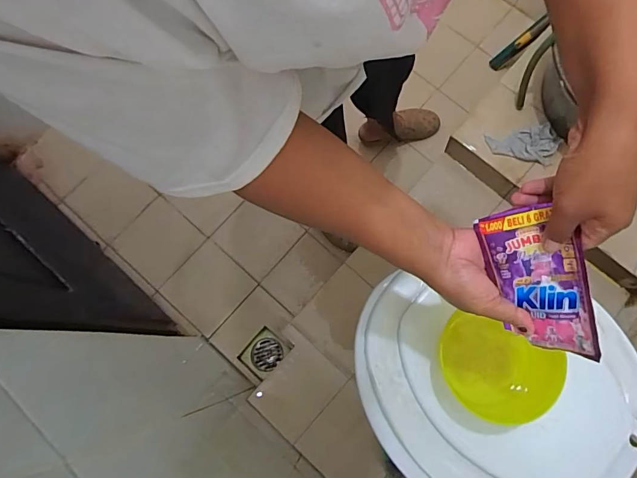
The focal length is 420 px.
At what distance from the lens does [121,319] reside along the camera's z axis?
3.573 ft

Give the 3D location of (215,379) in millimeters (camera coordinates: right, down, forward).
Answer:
(-262, 361, 1108)

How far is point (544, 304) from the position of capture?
368 millimetres

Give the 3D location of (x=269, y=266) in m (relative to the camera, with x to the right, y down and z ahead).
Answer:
(-0.136, 0.078, 1.209)

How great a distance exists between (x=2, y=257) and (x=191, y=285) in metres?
0.43

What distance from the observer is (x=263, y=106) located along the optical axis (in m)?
0.29

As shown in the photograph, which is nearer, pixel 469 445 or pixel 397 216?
pixel 397 216

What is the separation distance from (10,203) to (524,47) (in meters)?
1.48

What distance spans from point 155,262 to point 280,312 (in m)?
0.38

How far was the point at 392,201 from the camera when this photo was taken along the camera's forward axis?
14.39 inches

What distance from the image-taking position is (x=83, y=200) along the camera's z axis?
4.483 ft

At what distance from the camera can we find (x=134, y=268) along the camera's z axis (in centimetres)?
120.9

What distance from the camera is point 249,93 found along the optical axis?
0.27 meters

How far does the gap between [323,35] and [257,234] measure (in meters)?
1.03

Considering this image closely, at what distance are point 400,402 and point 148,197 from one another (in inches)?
38.45

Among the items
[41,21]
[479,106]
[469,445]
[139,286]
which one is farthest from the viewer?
[139,286]

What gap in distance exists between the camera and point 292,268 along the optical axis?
4.003 ft

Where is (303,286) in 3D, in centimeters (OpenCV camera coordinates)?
(-4.0, 13.5, 120.0)

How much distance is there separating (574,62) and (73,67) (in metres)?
0.31

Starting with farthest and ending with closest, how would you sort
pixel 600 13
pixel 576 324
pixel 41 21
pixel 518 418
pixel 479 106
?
pixel 479 106 → pixel 518 418 → pixel 576 324 → pixel 600 13 → pixel 41 21

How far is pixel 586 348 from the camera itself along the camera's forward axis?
34.0 cm

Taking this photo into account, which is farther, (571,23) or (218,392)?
(218,392)

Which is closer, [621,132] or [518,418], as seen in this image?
[621,132]
